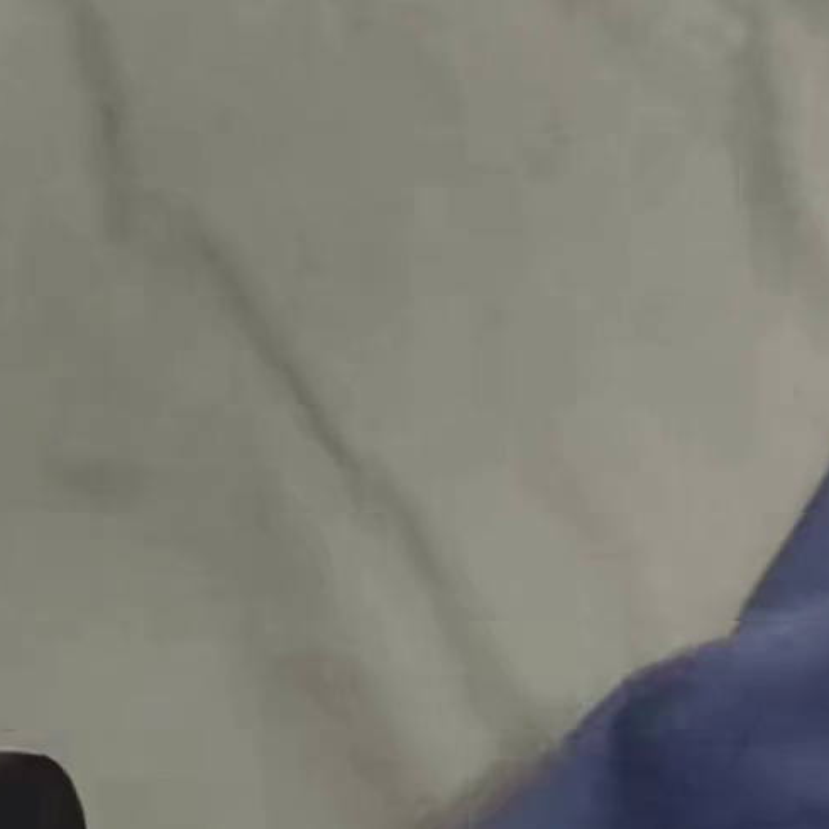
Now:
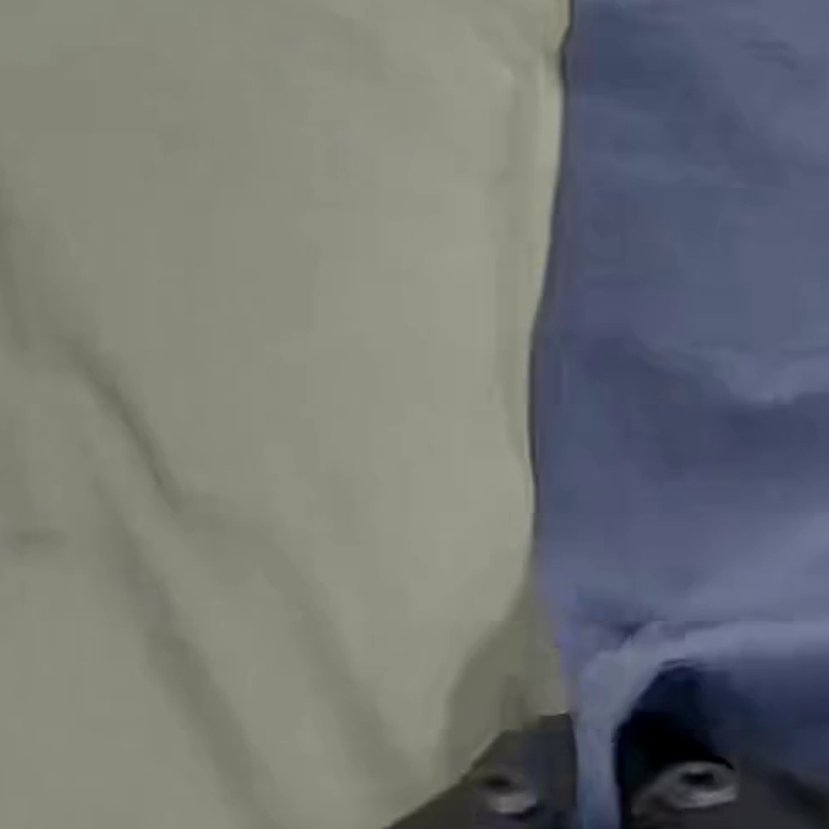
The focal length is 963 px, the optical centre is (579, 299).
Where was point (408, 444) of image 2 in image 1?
[655, 456]
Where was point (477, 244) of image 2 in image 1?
[720, 225]
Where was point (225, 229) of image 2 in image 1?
[410, 158]
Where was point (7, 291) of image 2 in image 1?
[121, 191]
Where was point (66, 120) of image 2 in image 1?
[207, 8]
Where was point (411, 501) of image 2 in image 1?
[662, 530]
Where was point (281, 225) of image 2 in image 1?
[480, 165]
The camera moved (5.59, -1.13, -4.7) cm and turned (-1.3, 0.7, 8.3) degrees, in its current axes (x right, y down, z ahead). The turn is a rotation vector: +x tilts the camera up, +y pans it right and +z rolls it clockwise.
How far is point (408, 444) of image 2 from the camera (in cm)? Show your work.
Match in image 1: (655, 456)
Lens distortion: small
Corrected for the turn = (655, 456) rotated by (1.3, -0.7, -8.3) degrees = (663, 422)
Parallax in x = 663 - 408 = 255 px
Pixels from centre = 663 - 579 = 84 px
Depth = (focal length * move right - pixels from centre * move ahead) / parallax = (963 * 5.59 - 84 * (-4.7)) / 255 = (5383.17 - (-394.8)) / 255 = 5777.97 / 255 = 22.7 cm
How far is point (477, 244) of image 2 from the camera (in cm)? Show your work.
Match in image 1: (720, 225)
Lens distortion: small
Corrected for the turn = (720, 225) rotated by (1.3, -0.7, -8.3) degrees = (695, 184)
Parallax in x = 695 - 477 = 218 px
Pixels from centre = 695 - 579 = 116 px
Depth = (focal length * move right - pixels from centre * move ahead) / parallax = (963 * 5.59 - 116 * (-4.7)) / 218 = (5383.17 - (-545.2)) / 218 = 5928.37 / 218 = 27.2 cm
